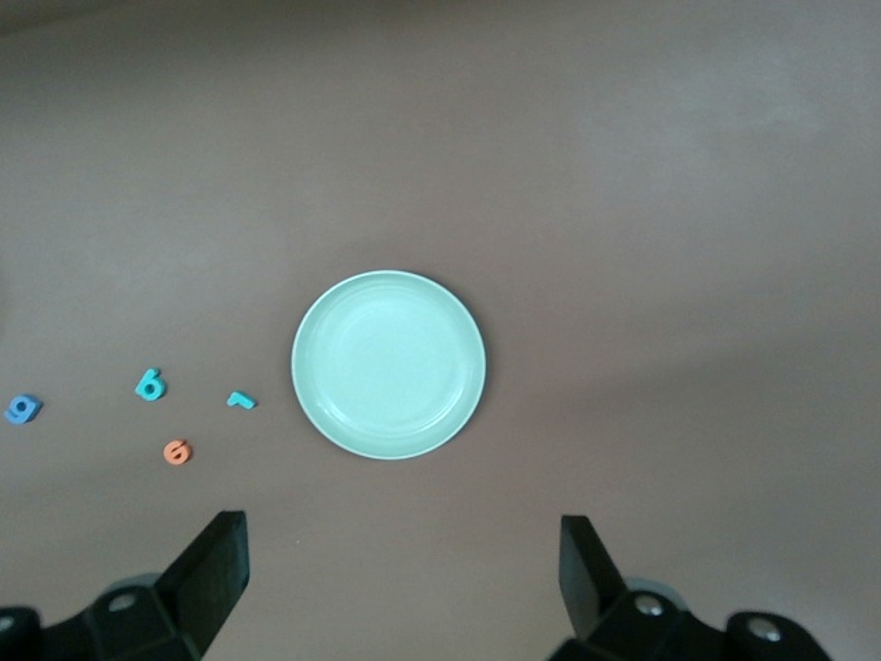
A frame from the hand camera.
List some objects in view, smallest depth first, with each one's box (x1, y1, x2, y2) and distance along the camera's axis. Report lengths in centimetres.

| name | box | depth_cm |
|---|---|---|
| turquoise plate | [292, 270, 486, 460] | 57.2 |
| blue number | [135, 368, 167, 402] | 57.3 |
| blue number | [227, 391, 257, 409] | 57.4 |
| blue number | [4, 394, 43, 426] | 57.9 |

